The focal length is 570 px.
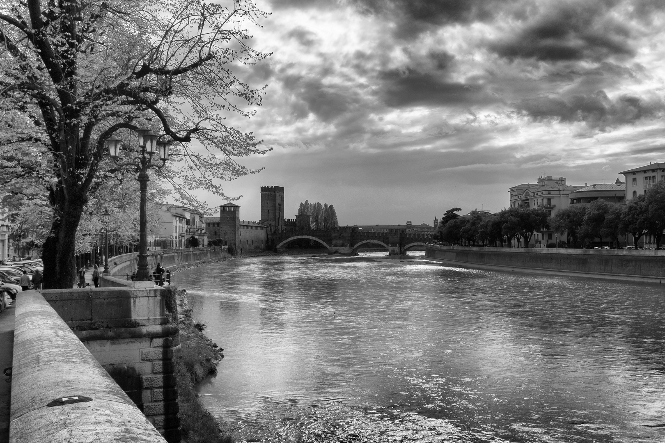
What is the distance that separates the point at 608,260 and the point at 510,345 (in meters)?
31.6

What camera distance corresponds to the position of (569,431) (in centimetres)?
1121

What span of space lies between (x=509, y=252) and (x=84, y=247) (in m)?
45.2

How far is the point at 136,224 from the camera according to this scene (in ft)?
136

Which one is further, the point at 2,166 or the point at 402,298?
the point at 402,298

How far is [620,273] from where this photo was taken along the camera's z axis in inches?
1747

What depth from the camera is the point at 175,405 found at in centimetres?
924

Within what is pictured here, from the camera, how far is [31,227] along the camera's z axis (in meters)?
20.3

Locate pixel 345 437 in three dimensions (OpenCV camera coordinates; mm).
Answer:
(258, 4178, 11016)

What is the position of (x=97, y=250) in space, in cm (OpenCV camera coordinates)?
(-2026, 253, 4922)

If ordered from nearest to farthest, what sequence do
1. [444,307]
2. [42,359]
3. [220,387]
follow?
1. [42,359]
2. [220,387]
3. [444,307]

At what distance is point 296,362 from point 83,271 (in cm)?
1275

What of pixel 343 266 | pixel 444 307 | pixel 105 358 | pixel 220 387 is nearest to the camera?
pixel 105 358

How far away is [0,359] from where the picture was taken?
698 centimetres

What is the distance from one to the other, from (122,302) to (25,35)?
742cm

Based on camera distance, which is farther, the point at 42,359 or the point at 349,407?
the point at 349,407

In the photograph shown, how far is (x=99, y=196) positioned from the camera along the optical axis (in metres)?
15.8

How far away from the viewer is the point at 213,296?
35406mm

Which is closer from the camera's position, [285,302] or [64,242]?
[64,242]

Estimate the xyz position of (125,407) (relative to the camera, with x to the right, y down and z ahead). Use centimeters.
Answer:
(-102, 91, 279)

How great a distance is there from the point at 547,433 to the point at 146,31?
11782 millimetres

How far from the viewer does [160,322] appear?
29.0 feet

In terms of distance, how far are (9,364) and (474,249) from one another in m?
69.8
